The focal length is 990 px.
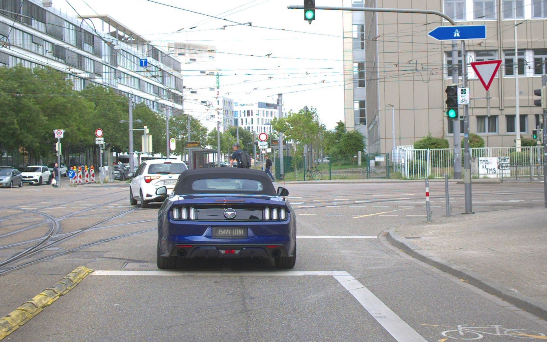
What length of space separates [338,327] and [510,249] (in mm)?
7015

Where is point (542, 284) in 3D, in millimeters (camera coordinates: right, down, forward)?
(3102, 1300, 11427)

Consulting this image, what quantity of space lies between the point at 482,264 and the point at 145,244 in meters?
6.42

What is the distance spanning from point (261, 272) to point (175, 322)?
3993 millimetres

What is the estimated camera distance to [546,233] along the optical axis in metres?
17.1

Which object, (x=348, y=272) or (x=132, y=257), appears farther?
(x=132, y=257)

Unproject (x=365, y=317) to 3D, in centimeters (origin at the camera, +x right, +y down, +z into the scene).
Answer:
(90, 142, 966)

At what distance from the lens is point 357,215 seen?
25364 millimetres

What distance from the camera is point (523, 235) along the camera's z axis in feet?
56.1

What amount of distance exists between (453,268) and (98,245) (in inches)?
259

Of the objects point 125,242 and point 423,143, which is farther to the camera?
point 423,143

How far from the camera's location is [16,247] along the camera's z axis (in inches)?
679

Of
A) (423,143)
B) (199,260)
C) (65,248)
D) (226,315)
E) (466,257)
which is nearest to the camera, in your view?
(226,315)

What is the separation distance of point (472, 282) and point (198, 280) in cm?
344

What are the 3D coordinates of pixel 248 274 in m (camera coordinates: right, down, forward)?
(-0.34, 1.37, 13.20)

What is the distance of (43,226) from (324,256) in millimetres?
9312

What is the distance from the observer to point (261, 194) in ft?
42.7

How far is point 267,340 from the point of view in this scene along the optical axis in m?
8.39

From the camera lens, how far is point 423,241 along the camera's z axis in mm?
17143

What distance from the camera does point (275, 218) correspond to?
12.6 metres

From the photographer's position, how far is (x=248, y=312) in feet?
32.7

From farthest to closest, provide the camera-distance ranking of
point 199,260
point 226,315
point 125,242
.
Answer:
point 125,242 > point 199,260 > point 226,315

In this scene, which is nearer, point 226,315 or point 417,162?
point 226,315
